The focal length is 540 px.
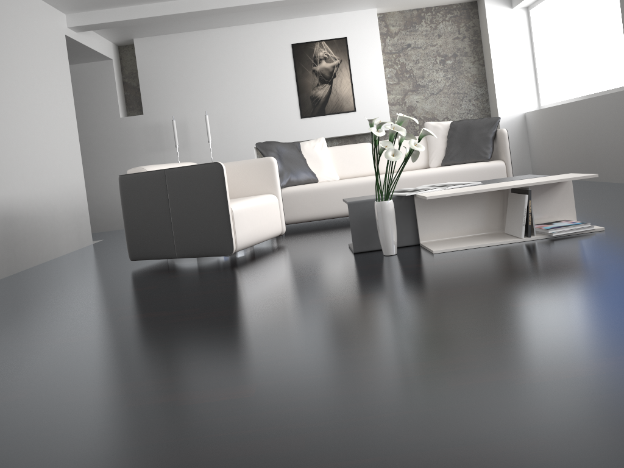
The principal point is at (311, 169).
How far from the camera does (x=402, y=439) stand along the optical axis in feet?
3.59

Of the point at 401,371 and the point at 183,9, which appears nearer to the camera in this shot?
the point at 401,371

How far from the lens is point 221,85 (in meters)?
7.16

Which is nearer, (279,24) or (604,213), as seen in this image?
(604,213)

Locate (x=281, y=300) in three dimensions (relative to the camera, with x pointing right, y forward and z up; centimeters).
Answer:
(-13, 235, -57)

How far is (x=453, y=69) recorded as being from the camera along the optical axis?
7451mm

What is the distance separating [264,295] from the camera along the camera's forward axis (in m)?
2.47

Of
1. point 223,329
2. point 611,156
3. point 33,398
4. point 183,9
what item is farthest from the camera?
point 183,9

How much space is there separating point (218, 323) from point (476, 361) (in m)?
1.06

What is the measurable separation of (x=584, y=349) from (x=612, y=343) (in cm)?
8

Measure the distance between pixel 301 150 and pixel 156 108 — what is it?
280 centimetres

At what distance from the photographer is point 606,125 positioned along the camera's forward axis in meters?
5.29

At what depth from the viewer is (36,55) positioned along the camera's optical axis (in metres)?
5.04

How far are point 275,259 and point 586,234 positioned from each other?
1796 millimetres

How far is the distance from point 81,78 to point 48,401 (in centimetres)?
634

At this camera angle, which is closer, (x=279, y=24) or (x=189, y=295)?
(x=189, y=295)

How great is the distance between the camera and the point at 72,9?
5.68 metres

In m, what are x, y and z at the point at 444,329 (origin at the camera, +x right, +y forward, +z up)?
(0.42, 1.71, -0.51)

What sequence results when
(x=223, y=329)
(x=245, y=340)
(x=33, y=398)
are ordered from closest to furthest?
(x=33, y=398) < (x=245, y=340) < (x=223, y=329)

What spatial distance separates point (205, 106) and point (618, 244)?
5.54 metres

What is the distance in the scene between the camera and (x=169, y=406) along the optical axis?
1.39m

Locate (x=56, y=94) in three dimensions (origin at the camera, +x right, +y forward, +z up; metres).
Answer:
(-2.55, 5.36, 0.75)

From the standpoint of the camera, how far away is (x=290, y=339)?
1803 millimetres
